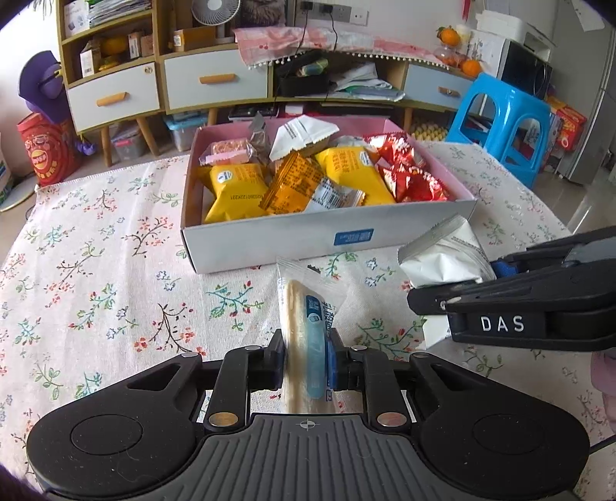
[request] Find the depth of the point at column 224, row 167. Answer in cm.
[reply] The point at column 224, row 167 sits about 24.2 cm away.
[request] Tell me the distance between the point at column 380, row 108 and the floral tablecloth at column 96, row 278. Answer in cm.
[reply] About 118.3 cm.
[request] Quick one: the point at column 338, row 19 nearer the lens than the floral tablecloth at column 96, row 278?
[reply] No
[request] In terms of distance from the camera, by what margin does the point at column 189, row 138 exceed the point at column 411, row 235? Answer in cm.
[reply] Just about 74.7 cm.
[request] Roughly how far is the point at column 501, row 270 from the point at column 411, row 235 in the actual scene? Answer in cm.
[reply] They're about 8.6 cm apart.
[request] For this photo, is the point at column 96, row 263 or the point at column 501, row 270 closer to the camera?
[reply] The point at column 501, row 270, it seems.
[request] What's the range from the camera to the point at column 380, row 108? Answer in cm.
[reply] Looks like 105.0 cm.
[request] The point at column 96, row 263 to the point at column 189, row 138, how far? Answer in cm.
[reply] They're about 95.6 cm apart.
